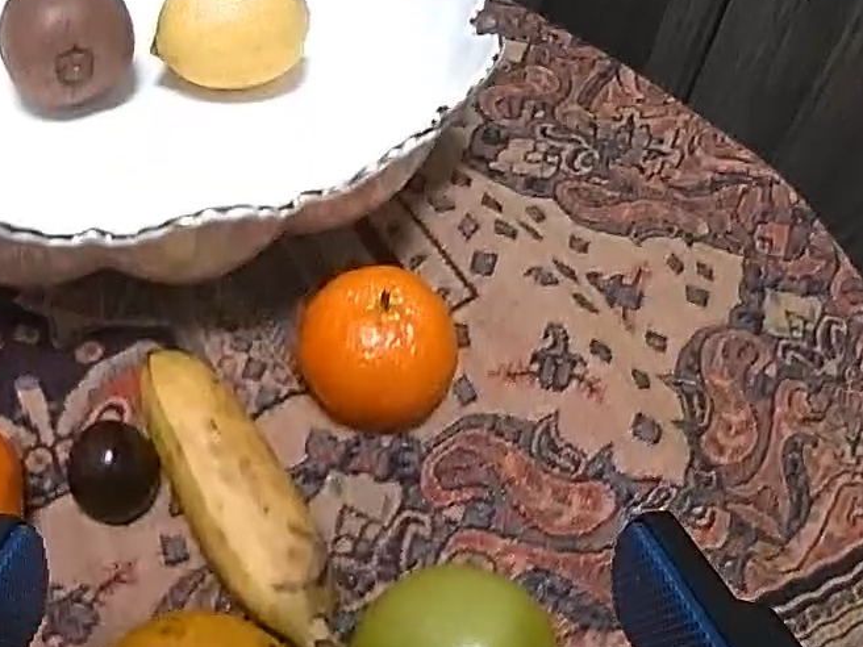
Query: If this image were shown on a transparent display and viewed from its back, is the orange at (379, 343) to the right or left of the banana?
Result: Left.
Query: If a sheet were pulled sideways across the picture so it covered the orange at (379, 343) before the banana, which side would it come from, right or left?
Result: Right.
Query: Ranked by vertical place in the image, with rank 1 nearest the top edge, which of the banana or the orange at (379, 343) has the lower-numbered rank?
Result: The orange.
